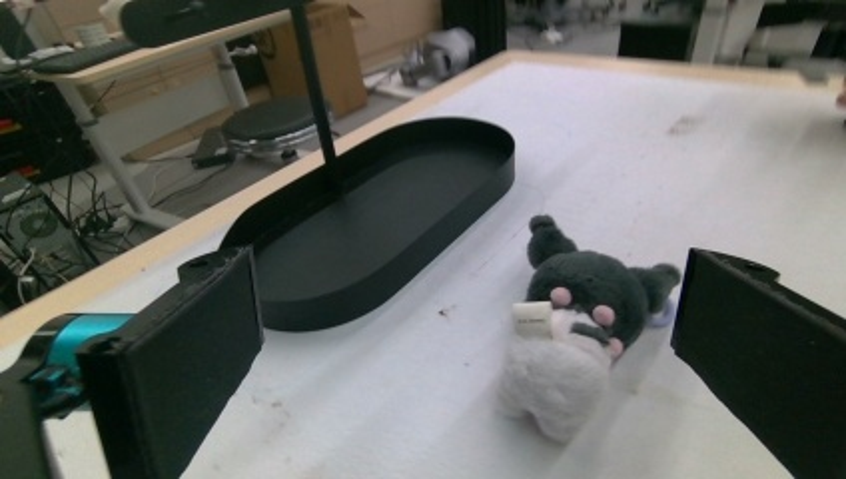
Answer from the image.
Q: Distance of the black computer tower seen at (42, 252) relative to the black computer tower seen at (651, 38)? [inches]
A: roughly 96.6 in
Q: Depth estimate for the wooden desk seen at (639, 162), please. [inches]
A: roughly 15.9 in
